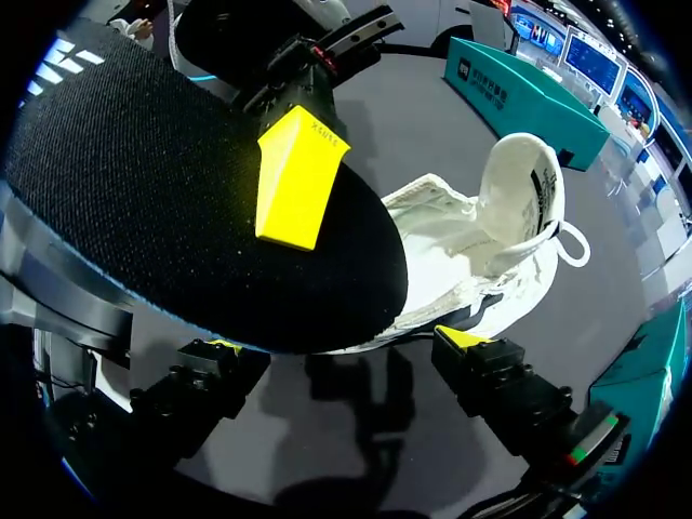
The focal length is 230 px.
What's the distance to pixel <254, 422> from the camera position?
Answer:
6.2 inches
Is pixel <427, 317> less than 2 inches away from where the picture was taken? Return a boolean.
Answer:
false
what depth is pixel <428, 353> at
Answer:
7.3 inches
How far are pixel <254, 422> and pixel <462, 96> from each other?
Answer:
27.5 inches
